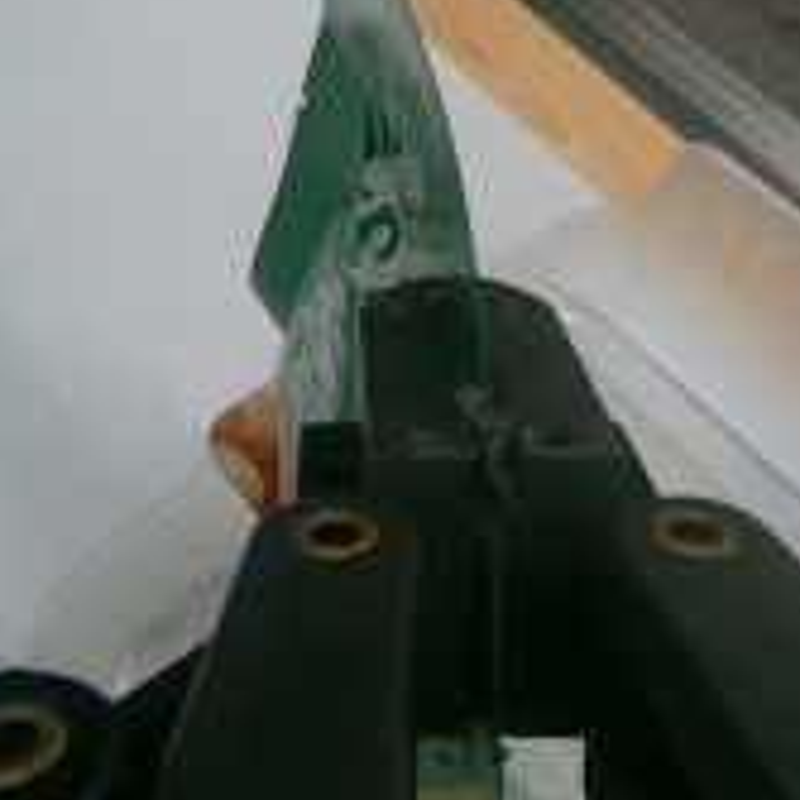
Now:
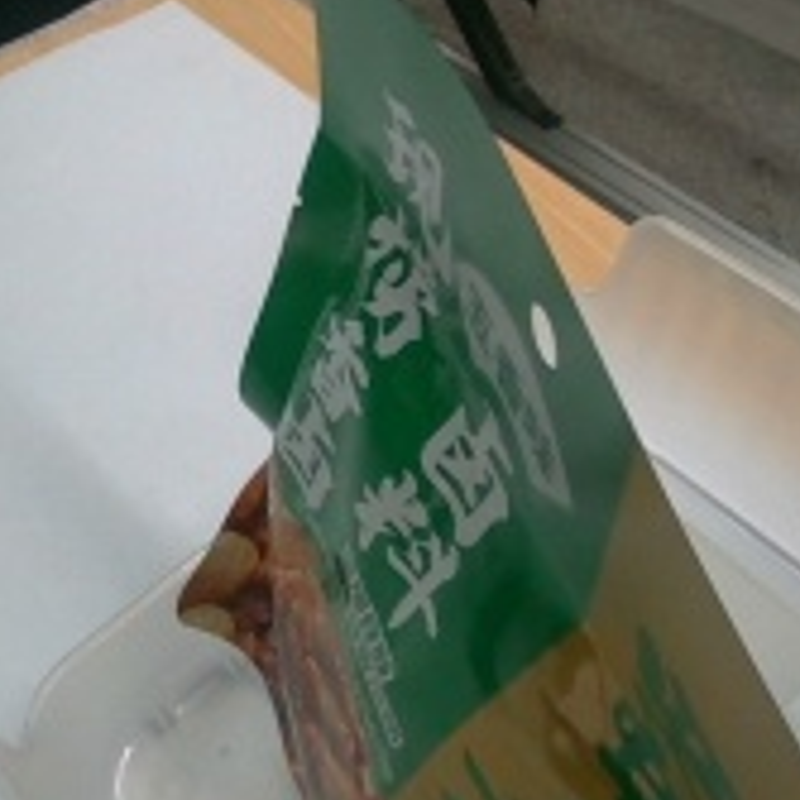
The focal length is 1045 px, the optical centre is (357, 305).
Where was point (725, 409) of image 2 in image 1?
[755, 343]
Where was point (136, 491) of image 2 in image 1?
[147, 382]
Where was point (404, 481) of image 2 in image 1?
moved
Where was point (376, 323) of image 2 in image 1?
moved
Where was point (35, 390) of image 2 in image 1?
[45, 270]
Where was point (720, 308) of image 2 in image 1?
[764, 245]
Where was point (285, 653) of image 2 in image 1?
hidden
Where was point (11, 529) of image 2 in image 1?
[20, 415]
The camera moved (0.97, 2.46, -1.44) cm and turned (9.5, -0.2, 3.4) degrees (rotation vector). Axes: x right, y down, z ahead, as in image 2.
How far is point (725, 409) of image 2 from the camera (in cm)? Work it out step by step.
Match in image 1: (755, 343)
Lens distortion: small
With the camera's turn undone = (755, 343) rotated by (-9.5, 0.2, -3.4) degrees = (773, 495)
Parallax in y = 495 - 409 = 86 px
Pixels from centre = 495 - 305 = 190 px
Depth = (focal length * move down - pixels from centre * move ahead) / parallax = (1045 * 2.46 - 190 * (-1.44)) / 86 = (2570.7 - (-273.6)) / 86 = 2844.3 / 86 = 33.1 cm
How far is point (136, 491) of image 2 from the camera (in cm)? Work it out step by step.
Match in image 1: (147, 382)
Lens distortion: small
With the camera's turn undone = (147, 382) rotated by (-9.5, 0.2, -3.4) degrees = (155, 573)
Parallax in y = 573 - 491 = 82 px
Pixels from centre = 573 - 305 = 268 px
Depth = (focal length * move down - pixels from centre * move ahead) / parallax = (1045 * 2.46 - 268 * (-1.44)) / 82 = (2570.7 - (-385.92)) / 82 = 2956.62 / 82 = 36.1 cm
